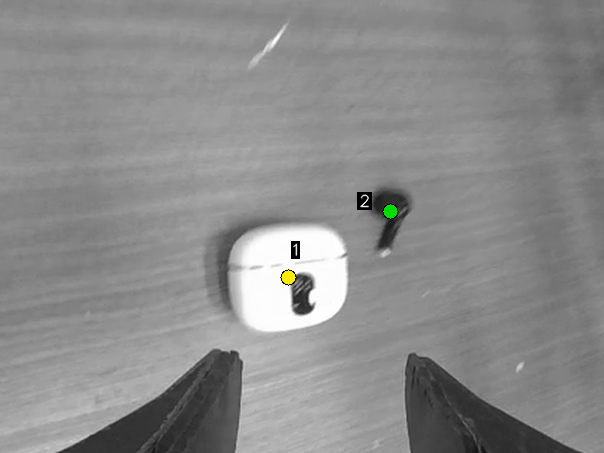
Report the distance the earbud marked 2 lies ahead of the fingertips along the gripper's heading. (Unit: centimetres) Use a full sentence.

Along where the gripper points, the separation between its tips and the earbud marked 2 is 12.3 cm.

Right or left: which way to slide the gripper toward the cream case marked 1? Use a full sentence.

Horizontally, the cream case marked 1 is offset from the gripper to the left.

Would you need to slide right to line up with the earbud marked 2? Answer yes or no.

yes

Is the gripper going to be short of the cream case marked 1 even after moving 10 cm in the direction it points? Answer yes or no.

no

